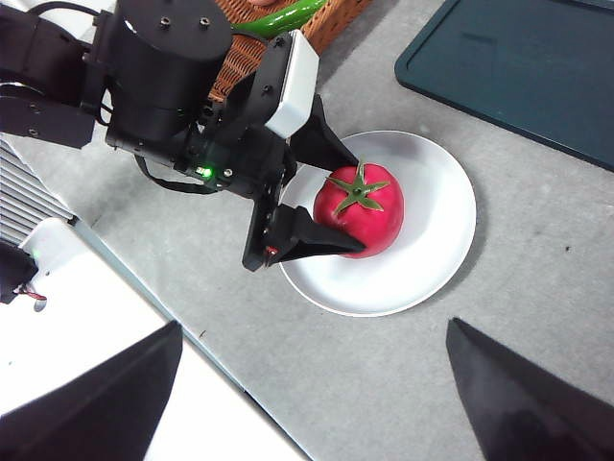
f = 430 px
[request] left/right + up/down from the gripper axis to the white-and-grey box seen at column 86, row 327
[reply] Move 24.6 centimetres left and 19.6 centimetres down.
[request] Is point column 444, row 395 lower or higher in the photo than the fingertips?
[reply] Point column 444, row 395 is lower in the photo.
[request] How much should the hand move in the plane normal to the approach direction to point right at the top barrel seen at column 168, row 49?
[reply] Move the gripper 7.1 centimetres left and 7.7 centimetres up.
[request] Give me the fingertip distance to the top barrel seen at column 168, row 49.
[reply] Looks like 16.2 centimetres.
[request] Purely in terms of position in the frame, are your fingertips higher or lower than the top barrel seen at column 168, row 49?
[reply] In the frame, the fingertips appear lower than the top barrel seen at column 168, row 49.
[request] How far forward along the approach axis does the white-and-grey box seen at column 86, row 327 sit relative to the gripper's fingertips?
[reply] 29.6 centimetres or so.
